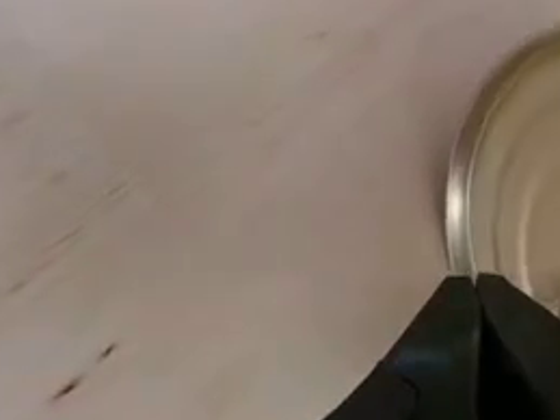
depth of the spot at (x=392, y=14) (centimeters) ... 11
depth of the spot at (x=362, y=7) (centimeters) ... 11
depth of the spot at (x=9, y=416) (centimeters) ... 10
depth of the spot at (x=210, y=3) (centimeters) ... 10
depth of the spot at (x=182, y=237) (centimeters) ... 10
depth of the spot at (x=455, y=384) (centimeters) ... 7
